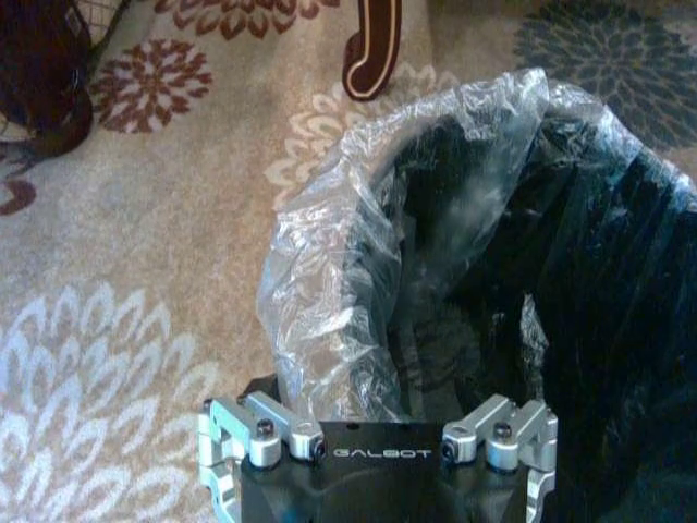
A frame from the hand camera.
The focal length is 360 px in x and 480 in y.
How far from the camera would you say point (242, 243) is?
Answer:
51.6 centimeters
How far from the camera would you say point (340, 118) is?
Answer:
62.7 centimeters
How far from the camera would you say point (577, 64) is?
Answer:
68.5 centimeters
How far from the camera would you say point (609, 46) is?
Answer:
71.1 centimeters
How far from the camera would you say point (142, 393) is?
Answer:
42.2 centimeters
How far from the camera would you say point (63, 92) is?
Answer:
54.8 centimeters
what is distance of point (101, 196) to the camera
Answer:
55.3 centimeters
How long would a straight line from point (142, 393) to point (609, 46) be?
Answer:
94.2 centimeters
